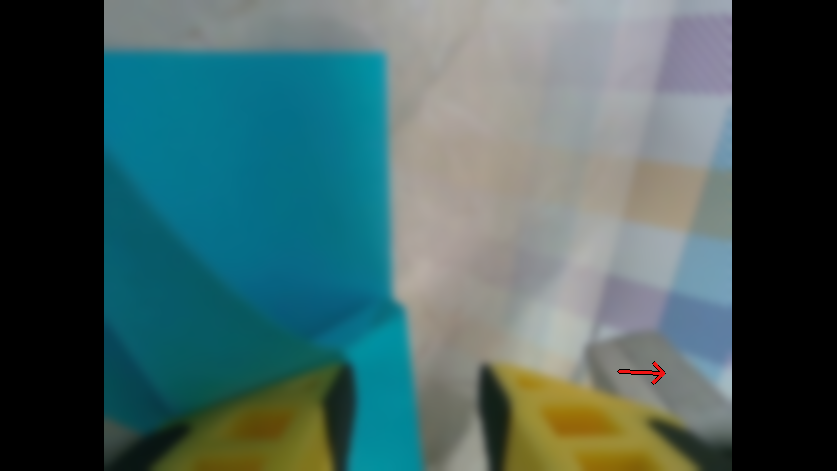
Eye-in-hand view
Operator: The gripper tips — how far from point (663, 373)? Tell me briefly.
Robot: Straight-line range from the fingertips to point (663, 373): 72 millimeters.
